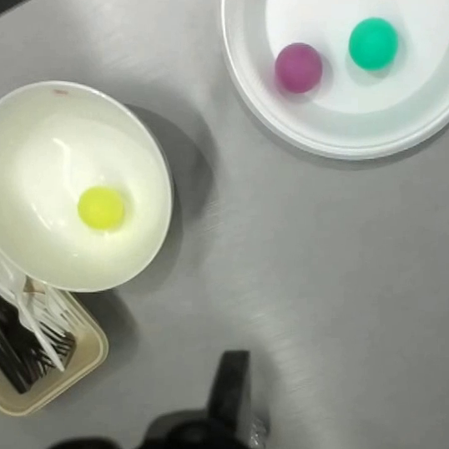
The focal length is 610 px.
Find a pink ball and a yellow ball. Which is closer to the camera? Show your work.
Pink ball: pixel (299, 68), depth ≈ 49.7 cm
Yellow ball: pixel (101, 208), depth ≈ 54.9 cm
Compare the depths: 49.7 < 54.9
Closer to the camera: pink ball
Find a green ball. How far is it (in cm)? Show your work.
Position in the image: (372, 44)
Opposite edges: (351, 36), (396, 52)
Size in pixels = sqrt((396 - 351)^2 + (52 - 36)^2) = 48 px
Physical size ≈ 3.8 cm
Depth = focal length * physical size / size in pixels = 610 * 3.8 / 48 = 48.3 cm
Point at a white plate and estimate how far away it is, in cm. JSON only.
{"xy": [399, 121], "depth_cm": 51.8}
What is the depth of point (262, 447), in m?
0.65
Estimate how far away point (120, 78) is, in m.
0.55
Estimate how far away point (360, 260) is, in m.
0.58
